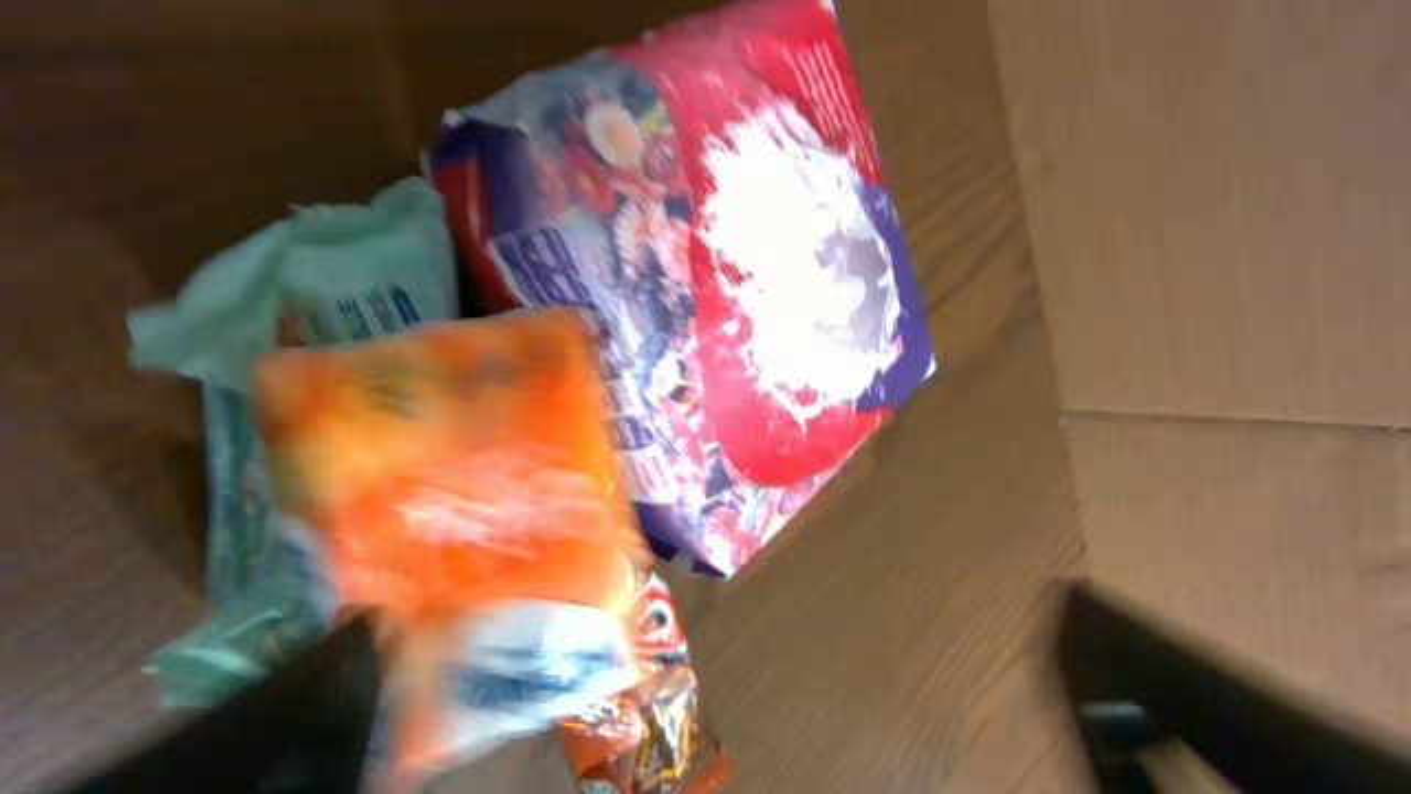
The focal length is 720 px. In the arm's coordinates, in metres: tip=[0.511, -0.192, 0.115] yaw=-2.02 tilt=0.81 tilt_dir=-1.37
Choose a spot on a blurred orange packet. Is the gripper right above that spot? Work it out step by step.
Blurred orange packet: pixel (453, 519)
Where the gripper would land: (534, 588)
Gap right in the picture ≈ -0.015 m
Gap up in the picture ≈ 0.014 m
Picture right, in the arm's axes = (cos(yaw), sin(yaw)) = (cos(-2.02), sin(-2.02)) = (-0.434, -0.901)
Picture up, in the arm's axes = (-sin(yaw), cos(yaw)) = (0.901, -0.434)
Move = gap right × picture right + gap up × picture up = -0.015 × (-0.434, -0.901) + 0.014 × (0.901, -0.434) = (0.019, 0.007) m
New position = tip + move = (0.511, -0.192) + (0.019, 0.007) = (0.530, -0.185) m
Distance to move = √(0.019² + 0.007²) = 0.02025 m
Lined up (within 0.02 m)? 0.02025 ≥ 0.02, so no
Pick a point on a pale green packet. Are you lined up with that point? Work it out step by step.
Pale green packet: pixel (309, 309)
Where the gripper would land: (534, 588)
Gap right in the picture ≈ -0.031 m
Gap up in the picture ≈ 0.051 m
Picture right, in the arm's axes = (cos(yaw), sin(yaw)) = (cos(-2.02), sin(-2.02)) = (-0.434, -0.901)
Picture up, in the arm's axes = (-sin(yaw), cos(yaw)) = (0.901, -0.434)
Move = gap right × picture right + gap up × picture up = -0.031 × (-0.434, -0.901) + 0.051 × (0.901, -0.434) = (0.059, 0.006) m
New position = tip + move = (0.511, -0.192) + (0.059, 0.006) = (0.570, -0.186) m
Distance to move = √(0.059² + 0.006²) = 0.059 m
Lined up (within 0.02 m)? 0.059 ≥ 0.02, so no
